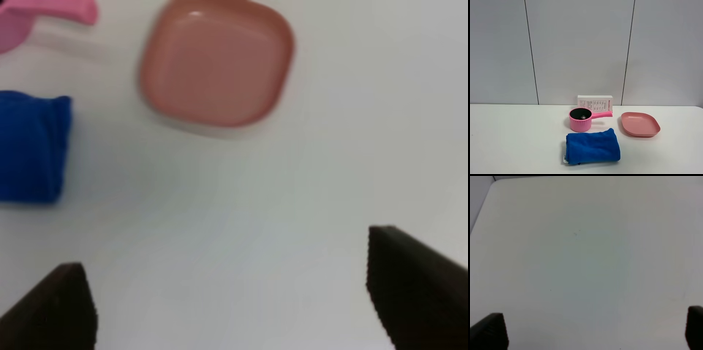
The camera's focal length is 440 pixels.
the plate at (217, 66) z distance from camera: 43.8 cm
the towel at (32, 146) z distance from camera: 38.1 cm
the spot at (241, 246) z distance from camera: 38.0 cm
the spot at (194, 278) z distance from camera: 36.8 cm
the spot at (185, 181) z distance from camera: 39.5 cm
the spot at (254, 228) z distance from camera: 38.6 cm
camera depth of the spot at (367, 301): 37.4 cm
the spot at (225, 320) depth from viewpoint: 35.9 cm
